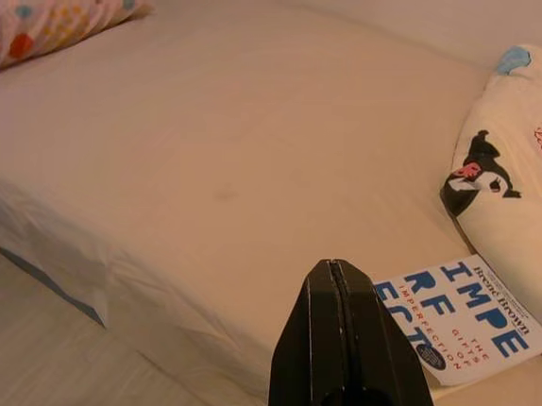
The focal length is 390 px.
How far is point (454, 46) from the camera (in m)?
0.88
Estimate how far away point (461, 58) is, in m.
0.88
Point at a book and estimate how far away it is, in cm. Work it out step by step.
Position in the image: (465, 321)
Endpoints: (434, 266), (500, 371)
Apparent size = √((500 - 434)² + (371 - 266)²) = 124 px
Real size ≈ 12.9 cm
Distance = focal length × real size / apparent size = 390 × 12.9 / 124 = 40.6 cm
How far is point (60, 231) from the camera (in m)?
0.48
